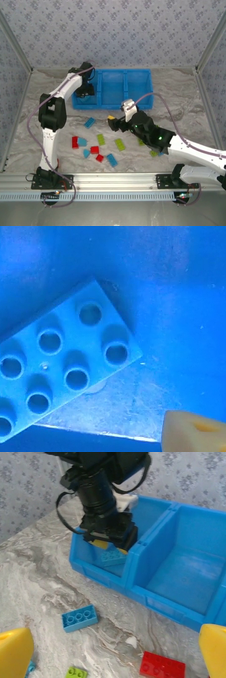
How far away does the light blue lego near column 46, row 360 sit from the point where this was shot? Round it.
Answer:
11 centimetres
More than 17 centimetres between the camera and the surface at column 191, row 305? Write 1 for yes and 0 for no.
Answer:
0
At what distance from the camera does the surface at column 123, row 405 appear? Round it.
Answer:
14 centimetres
In this image, is the surface at column 186, row 358 over 27 centimetres away from the camera? Write 1 for yes and 0 for no.
Answer:
0
Which one's nearer, the surface at column 27, row 434 or the surface at column 97, row 302?
Answer:
the surface at column 97, row 302
What's the distance from my viewpoint to the surface at column 60, row 307? Round it.
Answer:
11 centimetres
